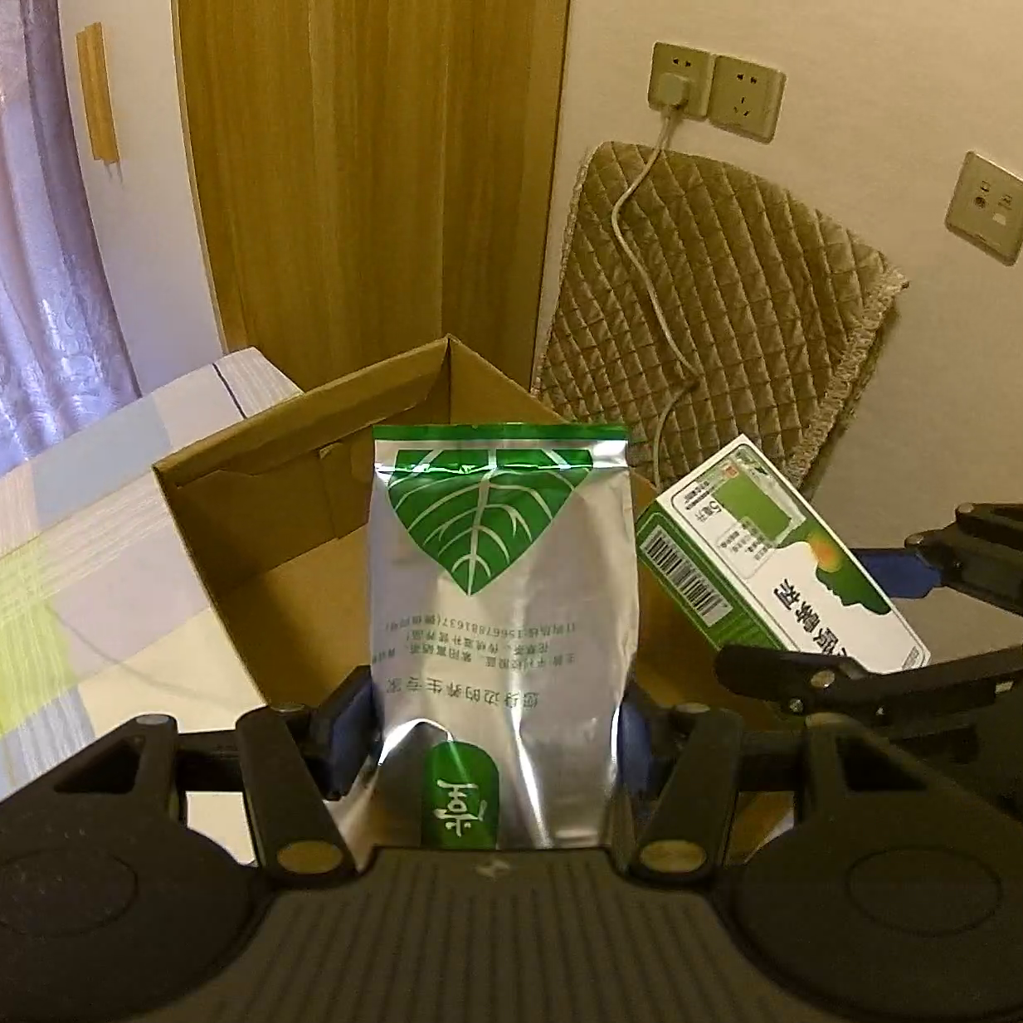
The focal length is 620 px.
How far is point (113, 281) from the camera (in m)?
1.027
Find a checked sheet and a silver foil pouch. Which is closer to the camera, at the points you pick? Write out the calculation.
Checked sheet: at (7, 615), depth ≈ 37.3 cm
Silver foil pouch: at (501, 615), depth ≈ 14.0 cm
Depths: 14.0 < 37.3
Closer to the camera: silver foil pouch
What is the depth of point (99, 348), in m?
1.182
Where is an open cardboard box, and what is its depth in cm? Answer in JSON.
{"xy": [273, 465], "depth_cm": 36.4}
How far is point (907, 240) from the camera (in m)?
0.482
